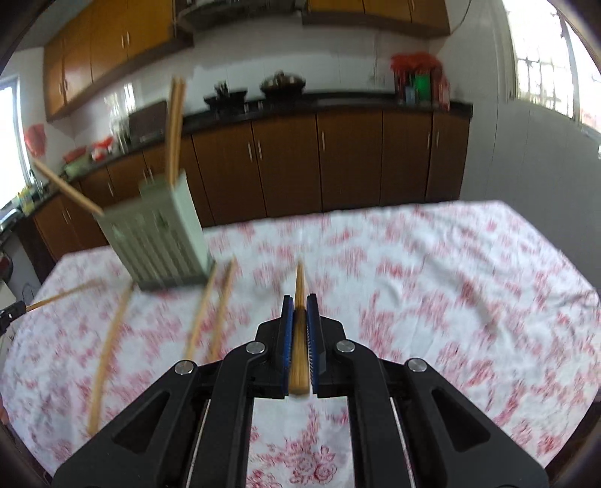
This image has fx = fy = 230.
**Question:** Is the holder seen at [162, 240] more in the foreground than pixel [379, 89]?
**Answer:** Yes.

**Question:** pixel [405, 193] or pixel [166, 352] nearer to camera
**Answer:** pixel [166, 352]

**Question:** How much distance separates the camera from pixel [320, 166]? [centimetres] Round it. Digits only.
**Answer:** 137

